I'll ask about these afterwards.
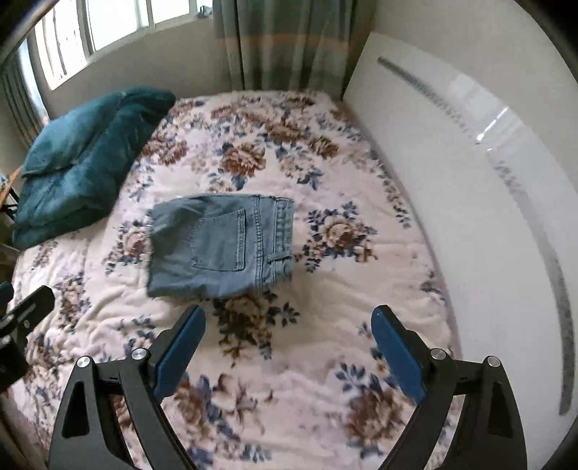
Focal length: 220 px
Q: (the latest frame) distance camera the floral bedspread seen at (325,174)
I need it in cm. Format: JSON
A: {"answer_cm": 69.2}
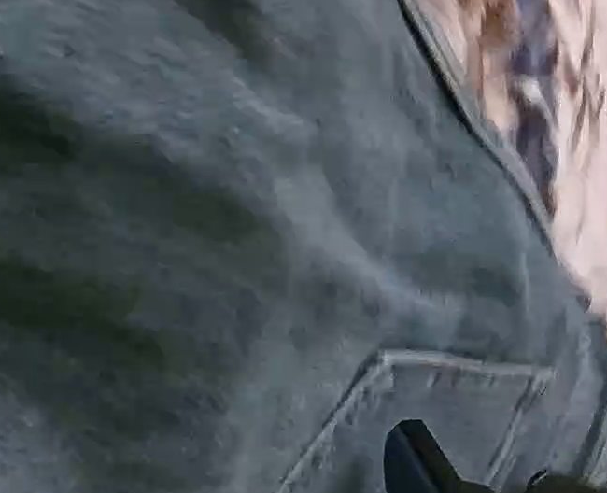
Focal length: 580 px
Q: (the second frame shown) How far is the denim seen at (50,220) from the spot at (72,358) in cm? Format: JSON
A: {"answer_cm": 1.9}
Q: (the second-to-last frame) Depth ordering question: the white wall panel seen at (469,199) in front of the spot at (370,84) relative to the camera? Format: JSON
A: {"answer": true}
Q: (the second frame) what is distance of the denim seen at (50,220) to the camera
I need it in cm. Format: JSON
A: {"answer_cm": 6.8}
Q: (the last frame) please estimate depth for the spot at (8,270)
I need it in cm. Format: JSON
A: {"answer_cm": 6.6}
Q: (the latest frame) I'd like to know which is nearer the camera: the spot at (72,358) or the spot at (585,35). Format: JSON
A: {"answer": "spot at (72,358)"}
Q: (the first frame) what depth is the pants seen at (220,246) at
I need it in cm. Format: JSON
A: {"answer_cm": 43.2}
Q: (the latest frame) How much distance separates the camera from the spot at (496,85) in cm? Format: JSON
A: {"answer_cm": 16.4}
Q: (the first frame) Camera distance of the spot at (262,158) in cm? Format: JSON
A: {"answer_cm": 70.5}
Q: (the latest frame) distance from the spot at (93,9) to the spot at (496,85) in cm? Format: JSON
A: {"answer_cm": 13.1}
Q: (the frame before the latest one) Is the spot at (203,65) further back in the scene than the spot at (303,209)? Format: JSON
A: {"answer": true}
